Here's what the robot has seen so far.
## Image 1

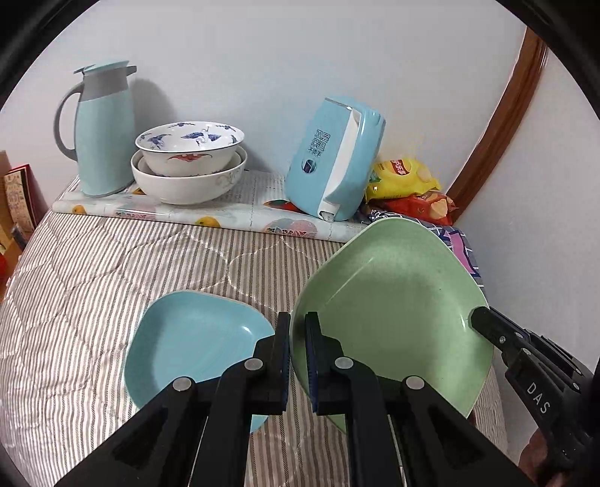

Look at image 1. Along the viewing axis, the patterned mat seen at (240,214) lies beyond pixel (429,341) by 18.2 cm.
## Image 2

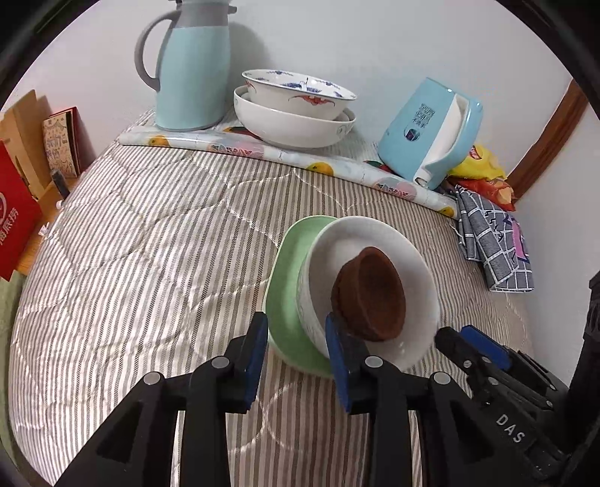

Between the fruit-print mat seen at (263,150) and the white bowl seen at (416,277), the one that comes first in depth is the white bowl.
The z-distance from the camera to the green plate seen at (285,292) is 17.0 cm.
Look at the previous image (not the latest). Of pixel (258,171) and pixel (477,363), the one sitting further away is pixel (258,171).
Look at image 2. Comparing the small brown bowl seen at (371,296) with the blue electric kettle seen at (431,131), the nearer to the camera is the small brown bowl.
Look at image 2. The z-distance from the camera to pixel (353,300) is 14.4 cm.
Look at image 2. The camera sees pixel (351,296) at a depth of 14.6 cm.
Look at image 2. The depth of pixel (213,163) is 28.0 cm.
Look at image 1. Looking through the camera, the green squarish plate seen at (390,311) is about 14.6 cm away.
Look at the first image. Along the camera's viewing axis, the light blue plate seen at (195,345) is 21.4 cm out.
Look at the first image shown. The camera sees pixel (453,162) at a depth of 48.7 cm.
